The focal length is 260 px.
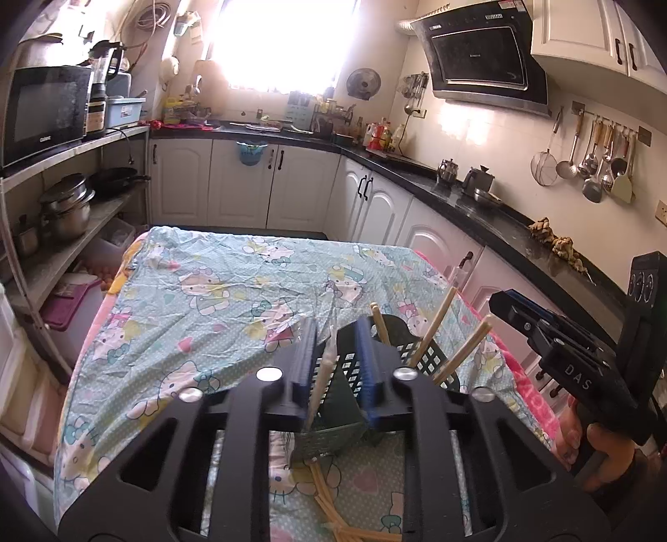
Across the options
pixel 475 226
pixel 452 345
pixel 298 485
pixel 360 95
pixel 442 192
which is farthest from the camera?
pixel 360 95

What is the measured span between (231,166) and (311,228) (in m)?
0.719

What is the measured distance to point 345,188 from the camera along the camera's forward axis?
1523mm

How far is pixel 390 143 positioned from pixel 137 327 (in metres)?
1.918

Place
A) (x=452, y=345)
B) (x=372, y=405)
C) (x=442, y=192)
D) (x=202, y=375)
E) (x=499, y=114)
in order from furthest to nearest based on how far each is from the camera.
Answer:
(x=499, y=114)
(x=442, y=192)
(x=452, y=345)
(x=202, y=375)
(x=372, y=405)

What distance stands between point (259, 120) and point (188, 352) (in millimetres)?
1864

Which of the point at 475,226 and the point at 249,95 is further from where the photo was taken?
the point at 249,95

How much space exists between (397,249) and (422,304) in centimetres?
25.3

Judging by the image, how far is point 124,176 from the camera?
3.362 feet

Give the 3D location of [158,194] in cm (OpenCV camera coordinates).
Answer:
(-111.2, -45.3, 131.7)

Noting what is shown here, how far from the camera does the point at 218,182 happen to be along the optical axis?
1.425m

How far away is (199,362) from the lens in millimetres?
296

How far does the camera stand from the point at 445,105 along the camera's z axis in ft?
4.526

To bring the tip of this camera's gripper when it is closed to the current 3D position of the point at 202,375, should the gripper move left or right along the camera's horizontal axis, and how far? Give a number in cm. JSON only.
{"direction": "left", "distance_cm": 16.8}

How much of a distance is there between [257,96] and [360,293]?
190.8 cm

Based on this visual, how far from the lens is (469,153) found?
1250mm

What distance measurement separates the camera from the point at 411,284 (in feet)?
1.935

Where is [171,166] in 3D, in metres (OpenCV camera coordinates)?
(-0.984, -0.609, 1.257)

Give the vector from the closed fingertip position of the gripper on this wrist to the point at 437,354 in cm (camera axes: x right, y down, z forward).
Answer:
(11.7, 6.4, 12.8)

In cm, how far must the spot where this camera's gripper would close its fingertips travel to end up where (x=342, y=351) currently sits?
11.4

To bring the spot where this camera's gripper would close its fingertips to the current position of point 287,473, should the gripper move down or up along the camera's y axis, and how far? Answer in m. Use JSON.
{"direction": "down", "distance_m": 0.187}

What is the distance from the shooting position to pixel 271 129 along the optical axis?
1543mm

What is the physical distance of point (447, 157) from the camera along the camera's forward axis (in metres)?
1.423

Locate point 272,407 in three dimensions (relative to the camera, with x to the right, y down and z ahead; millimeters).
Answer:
(-17, 39, 63)

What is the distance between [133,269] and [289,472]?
457 millimetres

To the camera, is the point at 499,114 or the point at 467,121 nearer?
the point at 499,114

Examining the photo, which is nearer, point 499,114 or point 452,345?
point 452,345
